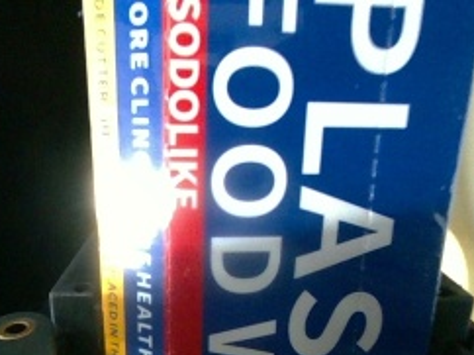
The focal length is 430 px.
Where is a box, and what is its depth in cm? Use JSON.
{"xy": [277, 108], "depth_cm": 6.1}
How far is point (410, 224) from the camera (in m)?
0.066
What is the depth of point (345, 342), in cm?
7.2
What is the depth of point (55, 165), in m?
0.827
